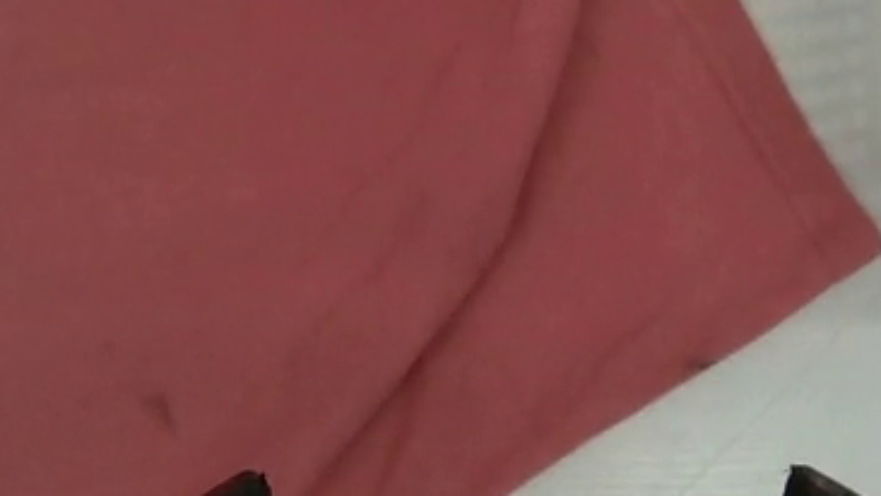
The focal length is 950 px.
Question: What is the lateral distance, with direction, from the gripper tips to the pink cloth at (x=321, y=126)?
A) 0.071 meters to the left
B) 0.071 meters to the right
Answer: A

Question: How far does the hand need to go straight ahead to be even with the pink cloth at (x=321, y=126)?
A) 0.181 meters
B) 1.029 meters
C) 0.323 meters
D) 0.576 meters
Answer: A

